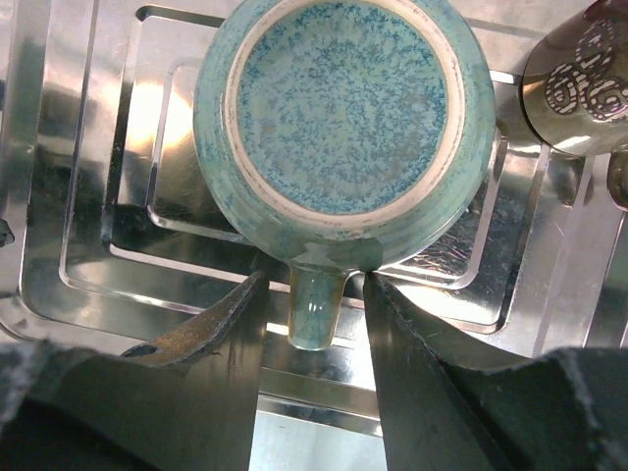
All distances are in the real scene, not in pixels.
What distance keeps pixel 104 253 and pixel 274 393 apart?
0.120m

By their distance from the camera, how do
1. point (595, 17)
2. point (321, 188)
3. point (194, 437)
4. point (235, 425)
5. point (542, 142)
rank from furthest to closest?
point (542, 142)
point (595, 17)
point (321, 188)
point (235, 425)
point (194, 437)

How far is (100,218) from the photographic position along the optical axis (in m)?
0.208

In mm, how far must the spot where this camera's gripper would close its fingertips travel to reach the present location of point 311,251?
32

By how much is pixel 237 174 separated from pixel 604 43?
0.143 meters

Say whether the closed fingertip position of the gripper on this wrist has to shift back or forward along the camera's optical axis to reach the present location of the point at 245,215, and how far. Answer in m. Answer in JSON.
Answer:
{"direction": "back", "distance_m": 0.029}

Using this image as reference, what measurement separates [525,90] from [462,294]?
108mm

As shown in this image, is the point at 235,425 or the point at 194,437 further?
the point at 235,425

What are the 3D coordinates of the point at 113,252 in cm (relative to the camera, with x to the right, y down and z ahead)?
(-11.1, 1.1, 21.0)

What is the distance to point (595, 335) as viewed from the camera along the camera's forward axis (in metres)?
0.198

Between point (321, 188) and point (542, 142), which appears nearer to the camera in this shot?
point (321, 188)

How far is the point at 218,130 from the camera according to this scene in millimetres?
116

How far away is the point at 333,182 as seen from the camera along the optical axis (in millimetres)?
114

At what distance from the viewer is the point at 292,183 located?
0.376ft

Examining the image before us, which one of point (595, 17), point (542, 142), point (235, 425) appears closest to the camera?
point (235, 425)

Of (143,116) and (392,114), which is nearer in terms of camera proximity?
(392,114)

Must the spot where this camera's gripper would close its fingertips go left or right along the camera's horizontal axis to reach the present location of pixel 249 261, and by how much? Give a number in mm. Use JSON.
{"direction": "left", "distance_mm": 34}

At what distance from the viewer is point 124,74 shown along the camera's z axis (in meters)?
0.202

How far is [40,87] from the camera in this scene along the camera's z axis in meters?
0.203

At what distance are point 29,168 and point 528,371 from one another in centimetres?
24.8

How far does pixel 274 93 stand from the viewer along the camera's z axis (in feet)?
0.376

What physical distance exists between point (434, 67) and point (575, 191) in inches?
5.32

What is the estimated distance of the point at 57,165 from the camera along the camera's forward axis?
0.207 m

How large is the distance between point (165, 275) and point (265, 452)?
0.115 meters

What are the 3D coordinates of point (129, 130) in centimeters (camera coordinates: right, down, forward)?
(-9.9, -5.4, 20.4)

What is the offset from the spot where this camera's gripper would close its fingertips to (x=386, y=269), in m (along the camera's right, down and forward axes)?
(0.038, 0.003, 0.054)

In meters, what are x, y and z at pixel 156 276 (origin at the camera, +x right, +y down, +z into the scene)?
(-0.087, 0.024, 0.209)
